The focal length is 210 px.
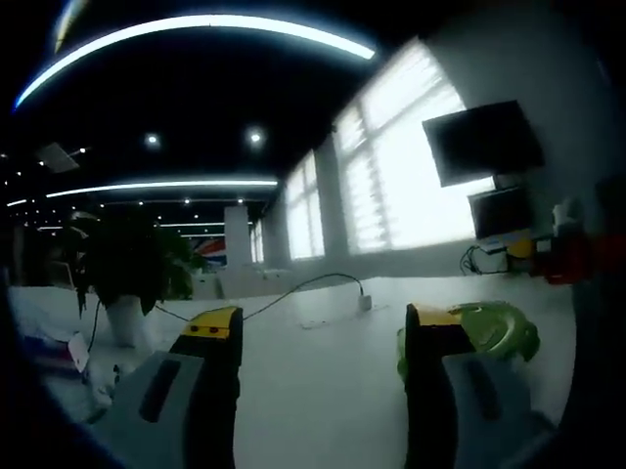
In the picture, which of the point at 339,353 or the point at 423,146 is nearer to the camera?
the point at 339,353

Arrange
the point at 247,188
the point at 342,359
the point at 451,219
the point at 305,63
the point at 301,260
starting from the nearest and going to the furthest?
the point at 342,359 < the point at 451,219 < the point at 305,63 < the point at 301,260 < the point at 247,188

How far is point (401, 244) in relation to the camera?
1.71 meters

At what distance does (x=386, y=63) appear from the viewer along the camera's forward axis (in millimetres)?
1629

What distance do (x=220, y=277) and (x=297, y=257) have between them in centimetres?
280.7

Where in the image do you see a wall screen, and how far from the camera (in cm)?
[484, 142], 70.1 cm

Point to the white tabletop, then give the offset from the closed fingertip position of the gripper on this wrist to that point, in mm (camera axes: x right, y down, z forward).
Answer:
[313, 391], offset (-7, 176, 87)

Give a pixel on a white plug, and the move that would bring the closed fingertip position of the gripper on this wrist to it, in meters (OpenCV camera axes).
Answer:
(364,301), offset (0.138, 0.190, 0.477)

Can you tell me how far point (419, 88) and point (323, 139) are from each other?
180.4 centimetres

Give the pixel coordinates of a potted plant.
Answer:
(127,269)

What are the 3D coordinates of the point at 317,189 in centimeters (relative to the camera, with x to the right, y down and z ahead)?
(-5.0, -53.9, 316.6)

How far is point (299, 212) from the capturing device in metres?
3.90

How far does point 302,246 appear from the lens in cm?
379.4

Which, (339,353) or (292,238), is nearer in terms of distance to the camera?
(339,353)

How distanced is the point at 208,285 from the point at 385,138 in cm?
295.9

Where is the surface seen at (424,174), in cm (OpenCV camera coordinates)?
(82.4, -39.2, 145.6)

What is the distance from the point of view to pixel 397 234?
175.6 centimetres

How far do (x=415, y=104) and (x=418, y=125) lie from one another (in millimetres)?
217

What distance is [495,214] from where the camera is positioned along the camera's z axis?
0.73m

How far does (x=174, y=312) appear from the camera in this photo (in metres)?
0.62

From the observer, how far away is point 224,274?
1.30 metres
